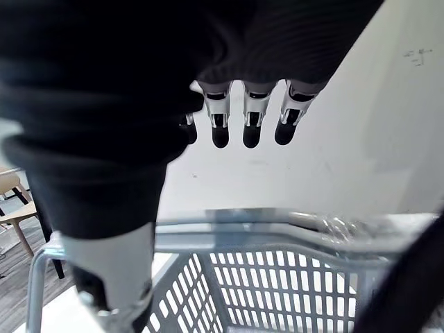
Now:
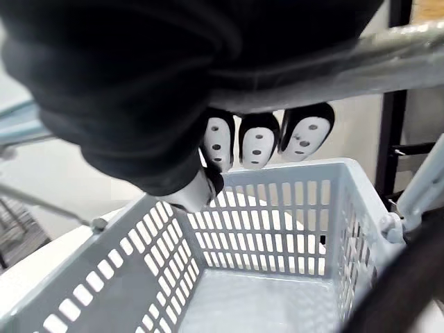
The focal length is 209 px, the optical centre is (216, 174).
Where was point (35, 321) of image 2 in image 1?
out of view
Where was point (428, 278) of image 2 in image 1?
on the gripper
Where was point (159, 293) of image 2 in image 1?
out of view
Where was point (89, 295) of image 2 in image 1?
out of view
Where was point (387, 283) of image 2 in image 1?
on the gripper
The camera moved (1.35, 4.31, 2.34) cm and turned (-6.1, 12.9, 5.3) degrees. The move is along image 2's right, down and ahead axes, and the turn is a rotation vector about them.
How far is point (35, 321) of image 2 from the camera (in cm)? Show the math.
In image 1: out of view, so can't triangulate
Depth by eye ≈ 15.9 cm
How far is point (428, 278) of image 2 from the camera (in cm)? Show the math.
In image 1: it moves with the camera, so can't triangulate
Depth by eye ≈ 7.6 cm
